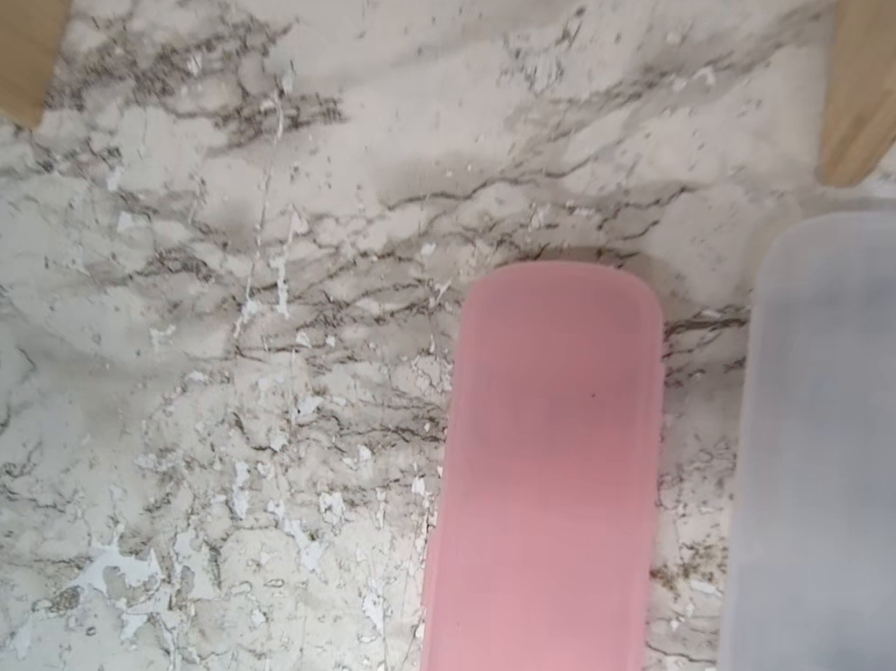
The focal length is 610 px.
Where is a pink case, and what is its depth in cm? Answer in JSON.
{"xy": [543, 539], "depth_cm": 21.8}
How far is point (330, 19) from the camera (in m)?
0.282
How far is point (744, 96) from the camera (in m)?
0.230
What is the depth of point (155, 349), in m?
0.283
